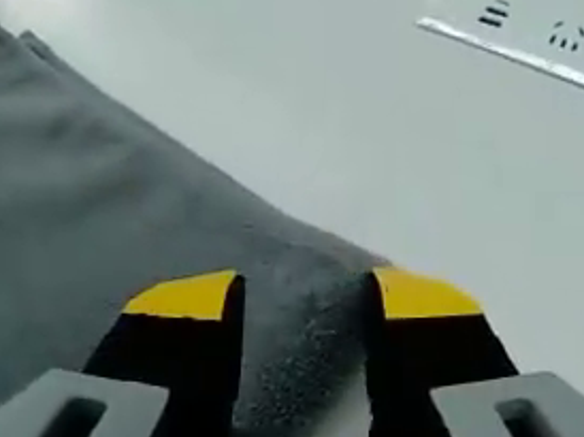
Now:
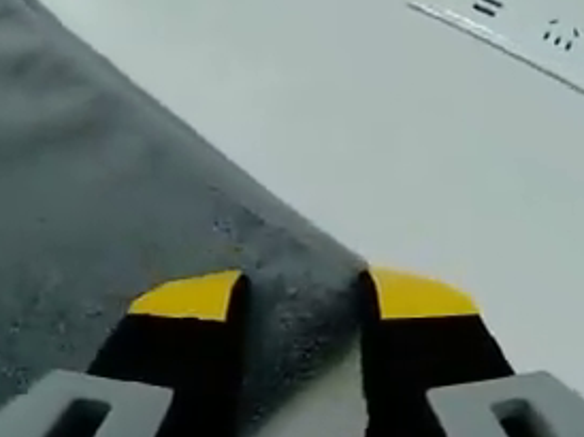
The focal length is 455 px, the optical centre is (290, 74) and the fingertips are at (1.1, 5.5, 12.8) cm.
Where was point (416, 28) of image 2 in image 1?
[424, 47]
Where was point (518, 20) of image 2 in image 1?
[524, 27]
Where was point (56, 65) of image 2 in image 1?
[91, 125]
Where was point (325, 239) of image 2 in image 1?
[355, 252]
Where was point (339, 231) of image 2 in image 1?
[372, 246]
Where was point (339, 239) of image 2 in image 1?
[372, 251]
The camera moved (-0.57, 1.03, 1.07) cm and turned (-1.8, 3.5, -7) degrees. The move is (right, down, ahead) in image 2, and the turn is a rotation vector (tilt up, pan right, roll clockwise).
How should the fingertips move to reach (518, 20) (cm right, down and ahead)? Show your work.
In image 1: (524, 27)
Lens distortion: large, but it has little effect on this depth
With the camera's turn undone = (524, 27) rotated by (1.8, -3.5, 7) degrees = (495, 41)
Parallax in x = 495 - 518 = -23 px
Pixels from centre = 495 - 290 = 205 px
Depth = (focal length · move right - pixels from centre · move ahead) / parallax = (455 · (-0.57) - 205 · 1.07) / (-23) = (-259.35 - 219.35) / (-23) = -478.7 / (-23) = 20.8 cm
Right of the camera ≈ 11.5 cm
Down from the camera ≈ -2.7 cm
From the fingertips = (right, down, depth) - fingertips = (11.5, -2.7, 20.8) - (1.1, 5.5, 12.8) = (10.4, -8.2, 8.0) cm
Is that point where the fingertips would close? no
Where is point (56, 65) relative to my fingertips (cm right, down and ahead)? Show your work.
In image 1: (91, 125)
Lens distortion: too large to triangulate
Estimated depth ≈ 22.0 cm
Right of the camera ≈ -12.6 cm
Down from the camera ≈ -0.5 cm
From the fingertips = (right, down, depth) - fingertips = (-12.6, -0.5, 22.0) - (1.1, 5.5, 12.8) = (-13.7, -6.0, 9.2) cm
Is that point where the fingertips would close? no
